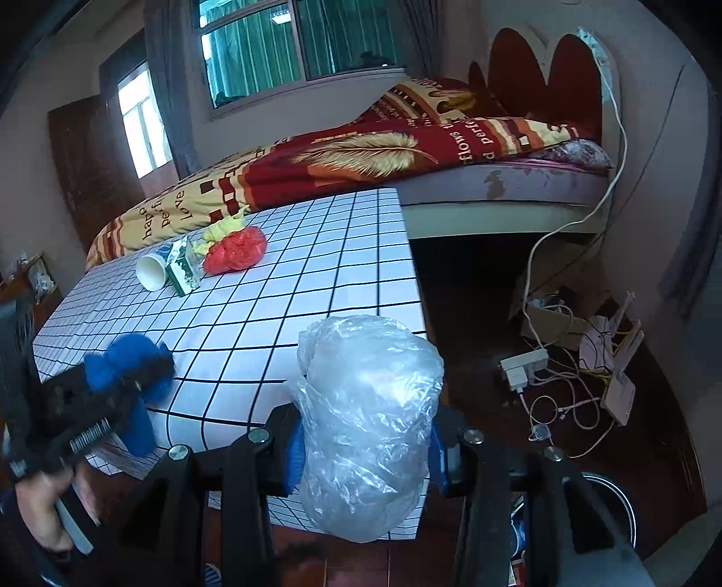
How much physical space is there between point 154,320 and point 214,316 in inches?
5.16

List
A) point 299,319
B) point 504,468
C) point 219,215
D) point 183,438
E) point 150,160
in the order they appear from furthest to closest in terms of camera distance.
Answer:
point 150,160 → point 219,215 → point 299,319 → point 183,438 → point 504,468

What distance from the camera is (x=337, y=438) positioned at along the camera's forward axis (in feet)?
0.281

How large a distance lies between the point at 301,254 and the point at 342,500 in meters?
0.325

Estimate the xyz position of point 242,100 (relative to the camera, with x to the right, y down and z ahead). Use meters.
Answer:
(-0.942, -1.627, 1.531)

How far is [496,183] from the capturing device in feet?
1.928

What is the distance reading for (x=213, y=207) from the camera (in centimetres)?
61.4

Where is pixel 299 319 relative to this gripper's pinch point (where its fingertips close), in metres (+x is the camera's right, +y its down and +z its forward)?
(-0.062, -0.028, 0.128)

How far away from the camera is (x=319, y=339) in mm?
115

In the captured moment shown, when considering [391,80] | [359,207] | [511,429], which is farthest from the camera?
[391,80]

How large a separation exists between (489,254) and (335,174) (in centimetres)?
72.3

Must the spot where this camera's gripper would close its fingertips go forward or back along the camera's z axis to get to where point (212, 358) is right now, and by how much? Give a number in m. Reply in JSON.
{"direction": "forward", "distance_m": 0.108}

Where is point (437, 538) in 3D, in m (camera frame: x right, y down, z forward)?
(0.143, 0.442, 0.389)

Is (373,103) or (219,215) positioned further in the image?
(373,103)

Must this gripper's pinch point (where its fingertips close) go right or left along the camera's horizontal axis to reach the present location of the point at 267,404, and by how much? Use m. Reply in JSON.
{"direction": "left", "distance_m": 0.072}

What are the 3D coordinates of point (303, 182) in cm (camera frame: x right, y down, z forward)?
(-14.2, -29.8, 58.3)

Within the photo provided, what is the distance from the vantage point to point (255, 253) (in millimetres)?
352

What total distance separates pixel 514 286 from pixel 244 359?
0.953m

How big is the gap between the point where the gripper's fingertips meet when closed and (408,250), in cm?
22.5

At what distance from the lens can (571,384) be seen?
22.35 inches

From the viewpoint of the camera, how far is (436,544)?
14.94 inches

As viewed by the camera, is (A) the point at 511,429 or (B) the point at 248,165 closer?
(A) the point at 511,429

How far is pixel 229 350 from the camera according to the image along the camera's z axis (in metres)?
0.242

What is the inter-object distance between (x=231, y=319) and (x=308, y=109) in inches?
78.93

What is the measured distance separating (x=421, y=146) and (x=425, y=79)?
120.0cm

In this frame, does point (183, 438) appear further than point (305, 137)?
No

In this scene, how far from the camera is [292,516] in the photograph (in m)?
0.322
